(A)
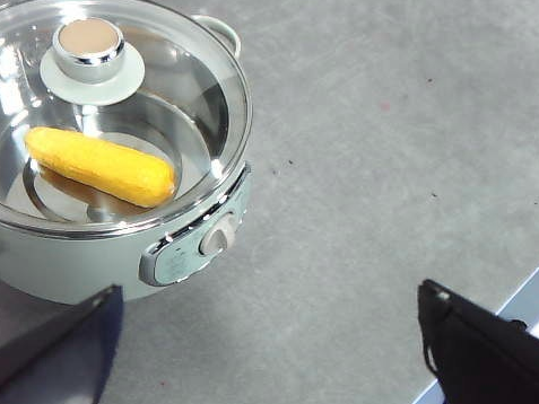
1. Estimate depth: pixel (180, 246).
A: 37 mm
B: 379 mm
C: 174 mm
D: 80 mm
B
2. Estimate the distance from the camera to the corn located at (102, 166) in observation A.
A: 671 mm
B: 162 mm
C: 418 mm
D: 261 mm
C
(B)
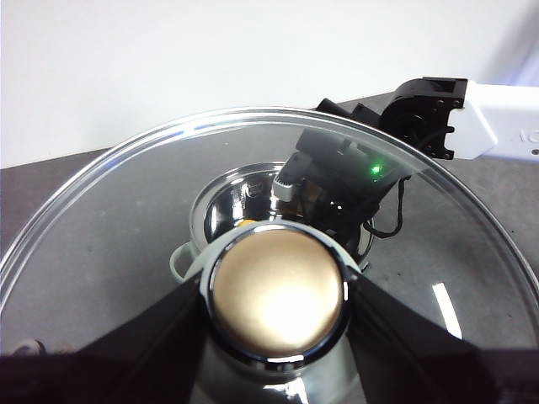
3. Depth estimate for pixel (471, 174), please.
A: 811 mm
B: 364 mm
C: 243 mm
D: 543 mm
A
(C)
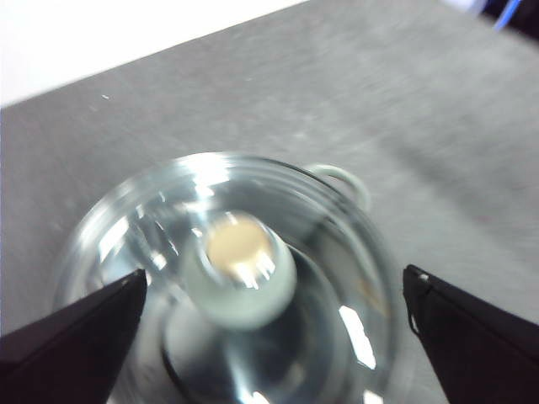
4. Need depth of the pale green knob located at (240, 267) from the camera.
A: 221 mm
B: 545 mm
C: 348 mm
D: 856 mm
A
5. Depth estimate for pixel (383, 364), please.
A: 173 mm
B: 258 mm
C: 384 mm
B
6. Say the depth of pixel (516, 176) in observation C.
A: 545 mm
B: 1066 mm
A
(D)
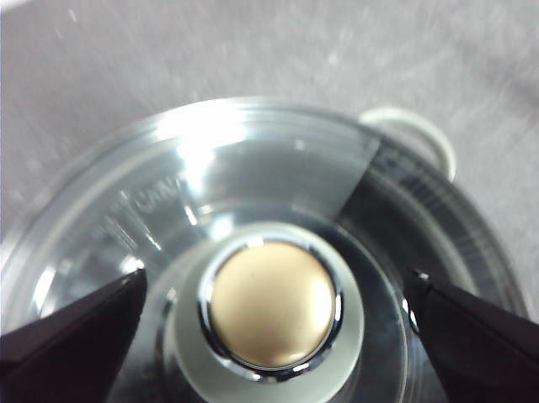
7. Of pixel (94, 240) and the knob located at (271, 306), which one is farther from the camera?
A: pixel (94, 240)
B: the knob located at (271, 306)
A
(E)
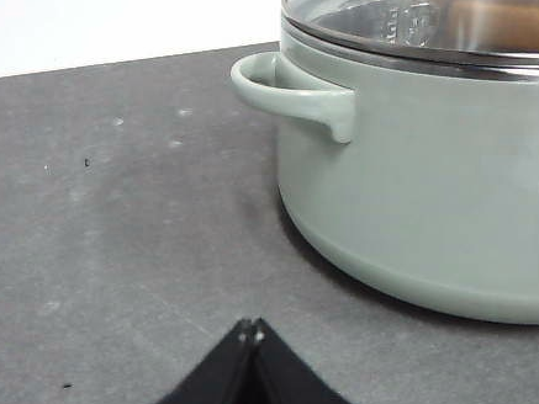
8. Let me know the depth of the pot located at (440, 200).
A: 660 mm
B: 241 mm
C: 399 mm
B
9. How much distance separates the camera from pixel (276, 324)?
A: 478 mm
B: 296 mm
B
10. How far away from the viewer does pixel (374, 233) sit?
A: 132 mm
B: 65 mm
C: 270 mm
C
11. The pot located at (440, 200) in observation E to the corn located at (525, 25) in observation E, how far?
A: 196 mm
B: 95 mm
A
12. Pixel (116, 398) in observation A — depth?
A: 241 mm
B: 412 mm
B
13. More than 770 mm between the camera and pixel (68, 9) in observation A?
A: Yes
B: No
B
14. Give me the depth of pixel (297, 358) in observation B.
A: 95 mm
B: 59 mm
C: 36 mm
A
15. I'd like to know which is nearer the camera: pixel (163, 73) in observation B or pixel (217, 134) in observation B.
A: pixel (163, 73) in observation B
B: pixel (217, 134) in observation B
B
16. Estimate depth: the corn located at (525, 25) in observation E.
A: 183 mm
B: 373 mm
B
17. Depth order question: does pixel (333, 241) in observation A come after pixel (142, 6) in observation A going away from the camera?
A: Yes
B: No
A
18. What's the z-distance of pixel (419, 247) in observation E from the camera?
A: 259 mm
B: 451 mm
A
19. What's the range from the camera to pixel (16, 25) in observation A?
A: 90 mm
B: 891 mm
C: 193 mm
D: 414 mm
D
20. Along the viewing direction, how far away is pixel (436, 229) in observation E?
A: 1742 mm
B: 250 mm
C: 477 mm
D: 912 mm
B
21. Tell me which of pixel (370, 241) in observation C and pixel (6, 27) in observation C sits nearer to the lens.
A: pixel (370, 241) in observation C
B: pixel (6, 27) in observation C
A
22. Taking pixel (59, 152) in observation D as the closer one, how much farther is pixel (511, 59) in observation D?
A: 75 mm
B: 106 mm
A
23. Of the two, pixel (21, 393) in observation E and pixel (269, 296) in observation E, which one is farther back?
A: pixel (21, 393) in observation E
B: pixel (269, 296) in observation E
B
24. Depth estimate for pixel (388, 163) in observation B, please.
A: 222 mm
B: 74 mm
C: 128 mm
A
